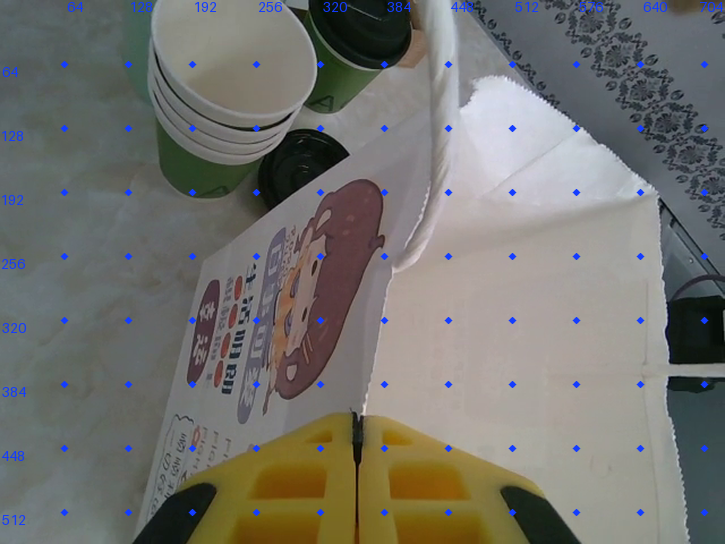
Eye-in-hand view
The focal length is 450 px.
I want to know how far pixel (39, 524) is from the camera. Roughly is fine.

About 28cm.

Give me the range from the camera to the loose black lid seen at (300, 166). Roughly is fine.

About 39cm.

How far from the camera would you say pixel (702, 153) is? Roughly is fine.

About 62cm.

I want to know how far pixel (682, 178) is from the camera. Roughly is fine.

About 65cm.

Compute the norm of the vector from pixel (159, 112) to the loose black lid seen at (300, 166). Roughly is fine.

About 15cm.

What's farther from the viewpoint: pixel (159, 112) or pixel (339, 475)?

Pixel (159, 112).

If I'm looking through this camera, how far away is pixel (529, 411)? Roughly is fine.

About 20cm.

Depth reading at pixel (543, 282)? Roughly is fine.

About 20cm.

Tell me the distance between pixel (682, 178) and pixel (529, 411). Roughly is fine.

About 64cm.

